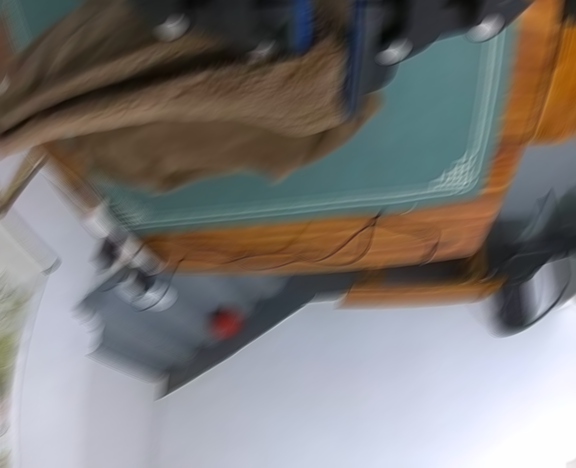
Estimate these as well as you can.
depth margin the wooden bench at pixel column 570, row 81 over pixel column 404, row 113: 0.114 meters
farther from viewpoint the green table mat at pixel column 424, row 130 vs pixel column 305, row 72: the green table mat at pixel column 424, row 130
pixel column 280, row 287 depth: 2.200 meters
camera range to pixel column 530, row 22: 0.218 meters
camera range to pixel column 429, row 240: 0.612 meters
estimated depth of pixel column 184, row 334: 2.006 meters
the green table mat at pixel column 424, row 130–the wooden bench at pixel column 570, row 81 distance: 0.664 meters
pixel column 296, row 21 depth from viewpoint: 0.062 meters
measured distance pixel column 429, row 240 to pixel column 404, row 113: 0.342 meters
